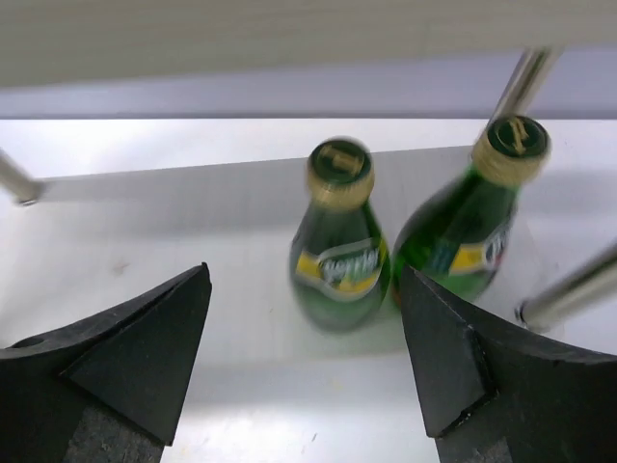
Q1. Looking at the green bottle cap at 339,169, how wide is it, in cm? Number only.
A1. 2.6

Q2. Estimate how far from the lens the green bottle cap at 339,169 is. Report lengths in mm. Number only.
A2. 150

